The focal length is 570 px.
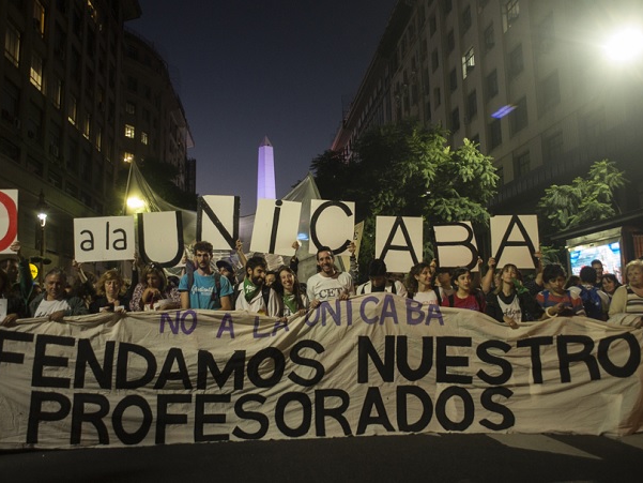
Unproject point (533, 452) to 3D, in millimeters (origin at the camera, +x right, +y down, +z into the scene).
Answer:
(1698, 1692, 4622)

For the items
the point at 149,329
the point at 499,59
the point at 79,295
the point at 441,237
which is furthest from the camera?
the point at 499,59

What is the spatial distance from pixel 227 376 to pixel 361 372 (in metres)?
1.18

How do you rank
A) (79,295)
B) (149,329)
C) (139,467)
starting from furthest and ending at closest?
(79,295)
(149,329)
(139,467)

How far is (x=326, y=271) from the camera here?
20.6 feet

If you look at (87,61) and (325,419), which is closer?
(325,419)

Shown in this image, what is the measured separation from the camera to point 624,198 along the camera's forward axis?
19985 mm

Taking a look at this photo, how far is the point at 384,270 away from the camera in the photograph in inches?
259

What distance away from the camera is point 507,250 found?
7780 millimetres

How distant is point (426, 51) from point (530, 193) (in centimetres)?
1897

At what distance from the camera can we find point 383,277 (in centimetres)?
652

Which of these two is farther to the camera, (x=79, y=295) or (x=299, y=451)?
(x=79, y=295)

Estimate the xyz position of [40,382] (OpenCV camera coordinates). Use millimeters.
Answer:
(-2344, 1177, 4625)

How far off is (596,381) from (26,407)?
4901mm

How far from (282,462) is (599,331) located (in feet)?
10.2

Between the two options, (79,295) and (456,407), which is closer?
(456,407)

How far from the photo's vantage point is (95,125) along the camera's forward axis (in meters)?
37.2

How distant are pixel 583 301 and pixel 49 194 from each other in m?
24.7

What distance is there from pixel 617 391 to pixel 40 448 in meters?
4.95

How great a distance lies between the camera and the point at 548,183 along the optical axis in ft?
79.0

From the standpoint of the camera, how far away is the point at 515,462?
14.3 ft

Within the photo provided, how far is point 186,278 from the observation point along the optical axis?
6224 millimetres

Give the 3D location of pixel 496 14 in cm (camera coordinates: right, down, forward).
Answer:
(930, -1204, 3049)
